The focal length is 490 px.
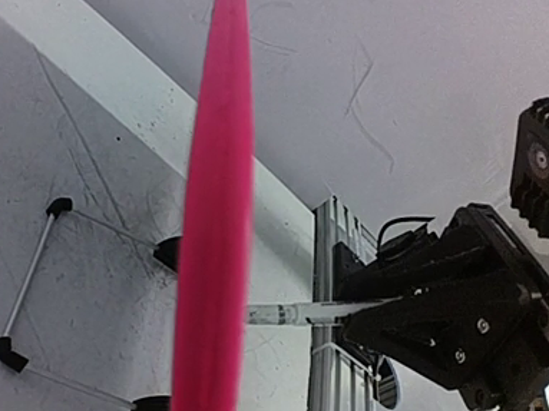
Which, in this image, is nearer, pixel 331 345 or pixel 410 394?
pixel 331 345

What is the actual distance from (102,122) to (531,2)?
60.1 centimetres

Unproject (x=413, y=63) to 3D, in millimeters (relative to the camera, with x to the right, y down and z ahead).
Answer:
(203, -199, 663)

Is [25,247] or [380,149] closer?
[25,247]

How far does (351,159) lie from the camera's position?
2.458 feet

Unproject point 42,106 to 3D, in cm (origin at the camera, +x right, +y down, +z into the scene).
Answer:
(-22.0, -9.4, 42.1)

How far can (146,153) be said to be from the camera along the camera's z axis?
512 millimetres

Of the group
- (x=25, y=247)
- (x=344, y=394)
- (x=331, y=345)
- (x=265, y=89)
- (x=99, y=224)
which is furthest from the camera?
(x=265, y=89)

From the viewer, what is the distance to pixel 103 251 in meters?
0.39

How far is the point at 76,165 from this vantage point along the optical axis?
414mm

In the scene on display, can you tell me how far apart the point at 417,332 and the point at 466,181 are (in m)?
0.59

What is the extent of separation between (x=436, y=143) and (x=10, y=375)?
0.65 meters

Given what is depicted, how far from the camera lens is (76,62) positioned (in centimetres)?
50.5

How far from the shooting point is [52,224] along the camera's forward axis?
35.6 cm

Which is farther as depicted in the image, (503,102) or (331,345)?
(503,102)

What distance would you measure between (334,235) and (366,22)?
1.020 feet

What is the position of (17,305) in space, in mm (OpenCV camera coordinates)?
(-170, 70, 292)

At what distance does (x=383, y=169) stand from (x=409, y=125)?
82 mm

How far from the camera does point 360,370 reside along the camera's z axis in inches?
22.56

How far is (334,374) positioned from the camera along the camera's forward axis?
1.727 ft

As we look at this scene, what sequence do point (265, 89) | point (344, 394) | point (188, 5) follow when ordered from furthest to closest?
point (265, 89)
point (188, 5)
point (344, 394)

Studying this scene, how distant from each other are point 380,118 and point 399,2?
17.3 centimetres

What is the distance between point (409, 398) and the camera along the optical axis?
0.66 meters
